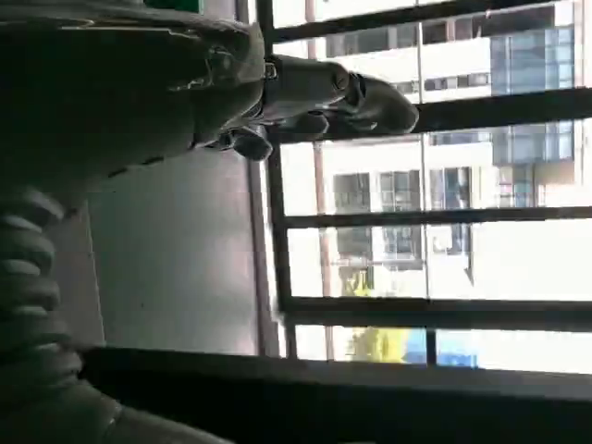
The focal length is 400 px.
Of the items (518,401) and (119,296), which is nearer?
(518,401)

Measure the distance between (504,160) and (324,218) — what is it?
951 millimetres

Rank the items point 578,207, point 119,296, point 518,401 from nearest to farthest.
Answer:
point 518,401, point 119,296, point 578,207

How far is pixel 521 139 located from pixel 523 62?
36.5 cm

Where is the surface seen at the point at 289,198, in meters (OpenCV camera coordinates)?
(-0.029, -0.132, 2.235)

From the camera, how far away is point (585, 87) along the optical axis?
1708 millimetres

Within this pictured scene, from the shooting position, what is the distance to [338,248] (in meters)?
2.164

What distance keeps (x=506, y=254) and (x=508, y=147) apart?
1.716 ft

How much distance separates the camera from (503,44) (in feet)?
6.048

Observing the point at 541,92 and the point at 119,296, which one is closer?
the point at 119,296

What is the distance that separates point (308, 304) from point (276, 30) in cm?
150.7

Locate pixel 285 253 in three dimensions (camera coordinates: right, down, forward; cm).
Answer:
(-5.6, 18.1, 226.9)

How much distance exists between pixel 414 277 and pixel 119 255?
182.1 centimetres

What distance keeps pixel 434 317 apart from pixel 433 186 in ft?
2.158

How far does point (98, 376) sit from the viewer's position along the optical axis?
0.998ft

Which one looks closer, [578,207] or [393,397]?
[393,397]

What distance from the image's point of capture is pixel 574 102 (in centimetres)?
172.4

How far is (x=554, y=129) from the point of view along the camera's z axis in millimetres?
1781

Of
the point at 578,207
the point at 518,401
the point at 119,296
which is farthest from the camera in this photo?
the point at 578,207

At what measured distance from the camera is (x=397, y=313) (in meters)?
1.978

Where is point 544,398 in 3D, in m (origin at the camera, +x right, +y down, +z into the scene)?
(0.136, 0.097, 0.206)

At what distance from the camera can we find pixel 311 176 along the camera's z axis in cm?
220.1

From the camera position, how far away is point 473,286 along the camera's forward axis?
6.296ft
